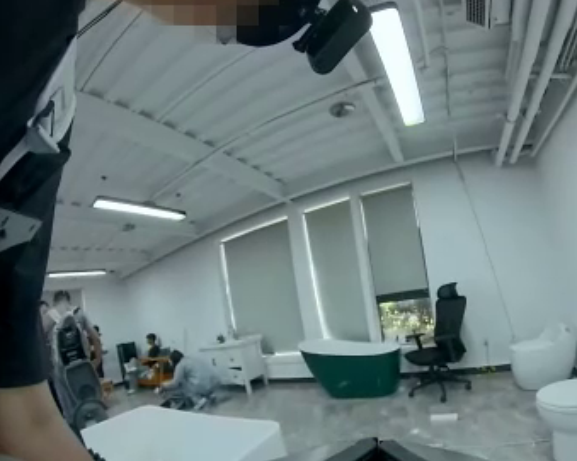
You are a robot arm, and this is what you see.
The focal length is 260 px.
Measured from the camera, the point at x=480, y=339 is 2.08 metres away.
Of the point at x=571, y=148 and the point at x=438, y=369, nearest the camera position is the point at x=571, y=148.
Looking through the camera, the point at x=377, y=155 is about 3.07 metres away.
Relative to the point at x=196, y=427, the point at x=217, y=250 is further back by 3.34 metres.
The picture puts the point at x=297, y=441 at a depth of 1.65 metres.
The point at x=480, y=339 and the point at x=438, y=369 sit about 0.66 metres from each other.
